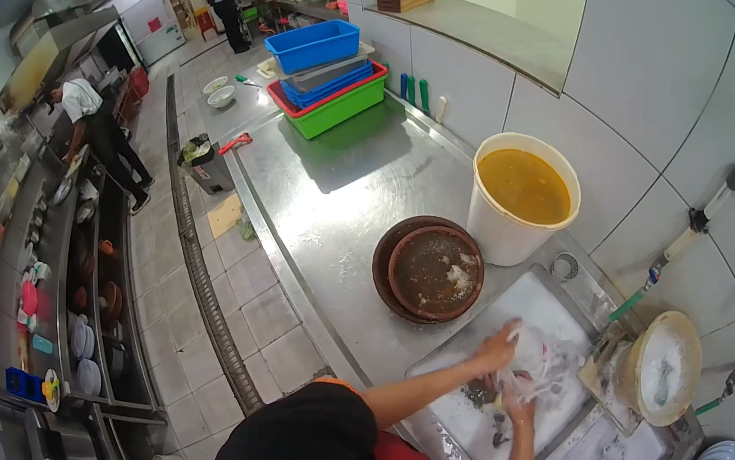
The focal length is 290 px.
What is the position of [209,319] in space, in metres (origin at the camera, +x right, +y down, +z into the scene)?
(-1.041, 0.577, 1.647)

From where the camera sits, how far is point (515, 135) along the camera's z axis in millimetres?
562

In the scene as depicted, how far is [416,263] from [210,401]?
61.60 inches

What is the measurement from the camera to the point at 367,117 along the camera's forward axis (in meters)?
1.03

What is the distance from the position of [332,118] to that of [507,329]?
2.788 ft

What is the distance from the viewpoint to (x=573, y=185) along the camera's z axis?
49.3 centimetres

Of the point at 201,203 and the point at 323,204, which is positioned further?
the point at 201,203

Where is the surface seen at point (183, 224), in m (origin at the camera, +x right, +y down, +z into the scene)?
(-1.538, -0.058, 2.081)

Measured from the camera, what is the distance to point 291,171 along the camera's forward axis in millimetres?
948

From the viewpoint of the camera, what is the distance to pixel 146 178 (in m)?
2.40

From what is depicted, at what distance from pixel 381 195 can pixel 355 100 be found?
0.39 m

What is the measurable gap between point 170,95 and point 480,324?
15.848 ft

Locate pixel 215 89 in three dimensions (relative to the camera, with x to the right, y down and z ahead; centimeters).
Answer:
(-81.6, -75.1, 127.4)

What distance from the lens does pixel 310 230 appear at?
2.679 feet

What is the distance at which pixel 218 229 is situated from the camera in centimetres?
196.0

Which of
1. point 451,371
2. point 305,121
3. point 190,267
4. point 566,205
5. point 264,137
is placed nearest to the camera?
point 451,371

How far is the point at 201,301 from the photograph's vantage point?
170.0cm

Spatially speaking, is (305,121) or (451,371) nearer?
(451,371)

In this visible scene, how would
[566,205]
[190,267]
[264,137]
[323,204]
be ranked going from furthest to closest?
[190,267] > [264,137] > [323,204] > [566,205]

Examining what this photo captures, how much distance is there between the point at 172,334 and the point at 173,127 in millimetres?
2605

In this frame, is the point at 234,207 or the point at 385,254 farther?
the point at 234,207

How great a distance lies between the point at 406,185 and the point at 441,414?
63.5 centimetres

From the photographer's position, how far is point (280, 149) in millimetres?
1011
